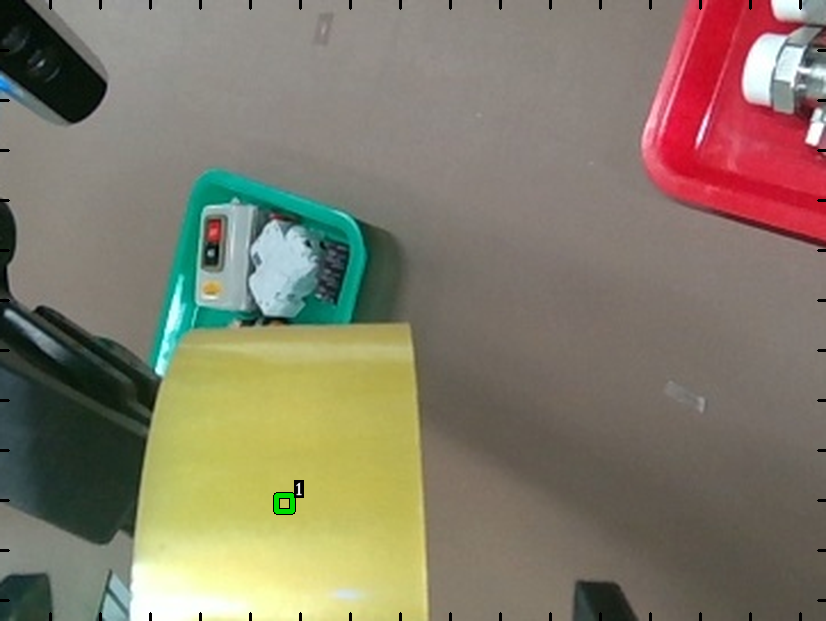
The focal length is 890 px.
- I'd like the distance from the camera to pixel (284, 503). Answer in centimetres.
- 18.3 cm.
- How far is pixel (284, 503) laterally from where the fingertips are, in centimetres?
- Left 0.9 cm.
